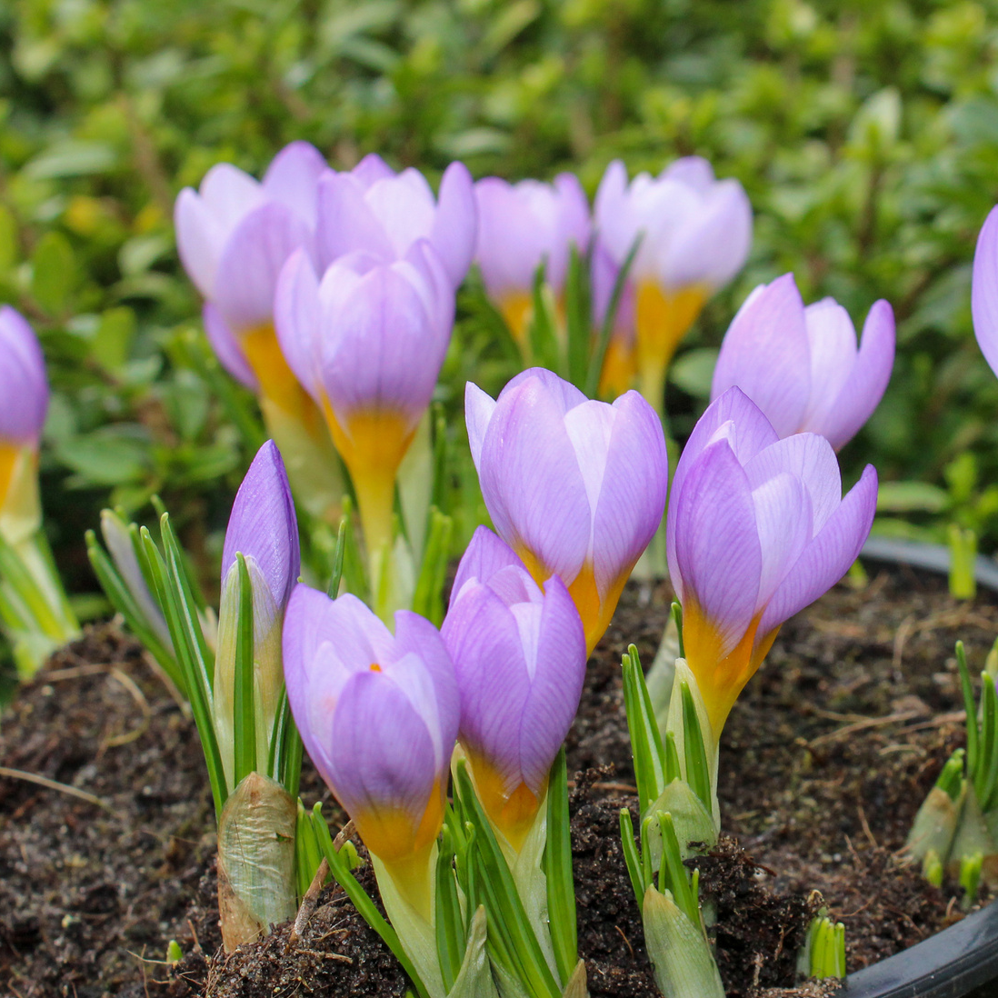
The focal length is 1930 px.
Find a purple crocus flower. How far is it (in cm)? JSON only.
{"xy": [753, 541], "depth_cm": 28.4}
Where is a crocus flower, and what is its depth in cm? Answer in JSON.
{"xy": [243, 294], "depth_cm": 36.4}
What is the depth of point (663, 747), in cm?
30.5
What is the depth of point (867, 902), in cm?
33.2
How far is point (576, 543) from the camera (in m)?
0.290
